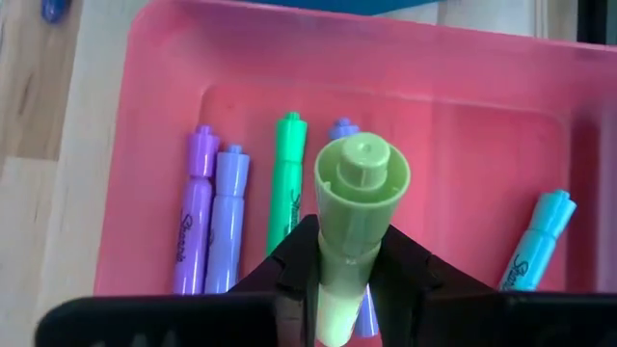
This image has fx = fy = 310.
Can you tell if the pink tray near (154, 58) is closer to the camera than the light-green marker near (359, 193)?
No

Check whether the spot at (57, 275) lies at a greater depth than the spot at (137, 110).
Yes

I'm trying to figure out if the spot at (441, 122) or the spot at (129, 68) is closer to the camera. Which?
The spot at (129, 68)

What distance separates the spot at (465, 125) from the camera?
About 19.8 cm

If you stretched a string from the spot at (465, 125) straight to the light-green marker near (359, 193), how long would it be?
About 16.3 cm

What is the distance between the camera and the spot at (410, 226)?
About 19.2 cm

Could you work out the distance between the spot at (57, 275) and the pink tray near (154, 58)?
About 14.2 cm

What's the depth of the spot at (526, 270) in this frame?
About 17.7 cm

